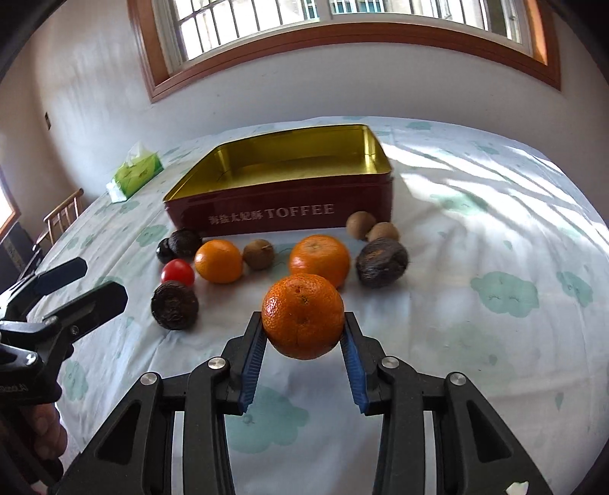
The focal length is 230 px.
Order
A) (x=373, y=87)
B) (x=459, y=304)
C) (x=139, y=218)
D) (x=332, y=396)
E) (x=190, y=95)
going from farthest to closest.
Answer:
(x=190, y=95) > (x=373, y=87) > (x=139, y=218) > (x=459, y=304) > (x=332, y=396)

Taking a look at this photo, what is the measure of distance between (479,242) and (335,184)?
0.465 feet

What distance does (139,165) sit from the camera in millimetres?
416

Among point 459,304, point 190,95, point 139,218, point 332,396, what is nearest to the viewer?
point 332,396

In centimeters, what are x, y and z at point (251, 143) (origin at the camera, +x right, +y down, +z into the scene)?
(-8.0, -18.0, 32.5)

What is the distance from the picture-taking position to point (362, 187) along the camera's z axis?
180 mm

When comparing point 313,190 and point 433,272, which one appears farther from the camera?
point 313,190

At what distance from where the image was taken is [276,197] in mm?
194

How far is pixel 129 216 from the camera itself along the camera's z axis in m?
0.34

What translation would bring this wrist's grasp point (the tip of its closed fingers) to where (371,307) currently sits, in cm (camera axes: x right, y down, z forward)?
(4.4, -0.5, 1.9)

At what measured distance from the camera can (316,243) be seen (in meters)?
0.15

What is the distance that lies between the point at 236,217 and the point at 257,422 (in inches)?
6.82

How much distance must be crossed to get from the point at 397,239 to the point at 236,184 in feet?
0.80

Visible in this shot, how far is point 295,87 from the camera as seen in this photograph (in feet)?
1.88

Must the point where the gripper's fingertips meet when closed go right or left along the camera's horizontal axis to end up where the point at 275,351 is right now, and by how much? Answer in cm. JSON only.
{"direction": "left", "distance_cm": 1.8}

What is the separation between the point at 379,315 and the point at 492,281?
10.0cm

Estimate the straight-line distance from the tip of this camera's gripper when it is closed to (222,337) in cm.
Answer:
6.3

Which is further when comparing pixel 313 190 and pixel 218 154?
pixel 218 154

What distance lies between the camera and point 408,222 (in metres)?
0.20

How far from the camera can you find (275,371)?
129mm

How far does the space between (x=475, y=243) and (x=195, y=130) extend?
3.225 ft

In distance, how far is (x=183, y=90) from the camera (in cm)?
64.4

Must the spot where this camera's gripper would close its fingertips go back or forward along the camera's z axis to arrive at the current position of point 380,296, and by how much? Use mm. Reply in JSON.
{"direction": "forward", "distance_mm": 23}

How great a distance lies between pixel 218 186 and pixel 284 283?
0.905 feet

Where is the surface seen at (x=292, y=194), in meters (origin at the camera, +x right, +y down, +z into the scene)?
(-0.009, -0.055, 0.191)

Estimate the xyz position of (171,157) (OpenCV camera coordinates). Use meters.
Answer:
(-0.386, -0.299, 0.562)

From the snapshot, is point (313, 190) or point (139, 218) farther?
point (139, 218)
